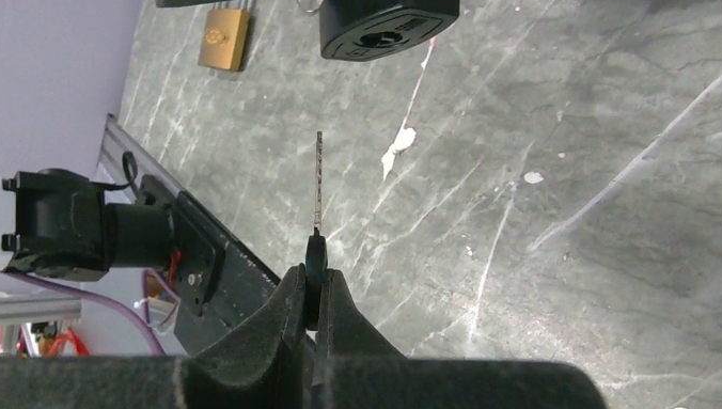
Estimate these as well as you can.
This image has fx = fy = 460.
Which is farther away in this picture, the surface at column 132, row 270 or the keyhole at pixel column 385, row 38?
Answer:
The surface at column 132, row 270
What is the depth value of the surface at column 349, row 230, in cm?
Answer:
29.3 centimetres
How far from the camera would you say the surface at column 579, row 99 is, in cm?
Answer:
20.3 centimetres
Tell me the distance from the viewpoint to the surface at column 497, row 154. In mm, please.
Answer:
227 millimetres
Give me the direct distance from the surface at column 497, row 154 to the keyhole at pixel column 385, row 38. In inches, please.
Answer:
4.0 inches
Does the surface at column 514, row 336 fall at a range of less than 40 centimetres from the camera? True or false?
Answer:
True
